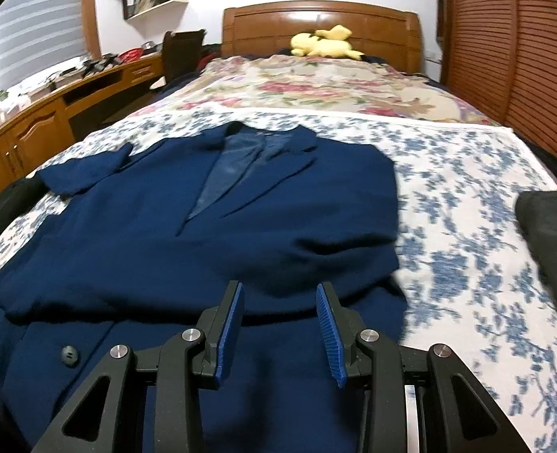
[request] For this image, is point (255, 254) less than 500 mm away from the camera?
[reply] Yep
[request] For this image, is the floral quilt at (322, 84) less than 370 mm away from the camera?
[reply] Nope
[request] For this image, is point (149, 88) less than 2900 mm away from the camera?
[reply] Yep
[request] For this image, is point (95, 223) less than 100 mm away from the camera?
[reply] Nope
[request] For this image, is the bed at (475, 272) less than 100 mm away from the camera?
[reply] Nope
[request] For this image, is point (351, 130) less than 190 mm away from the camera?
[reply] Nope
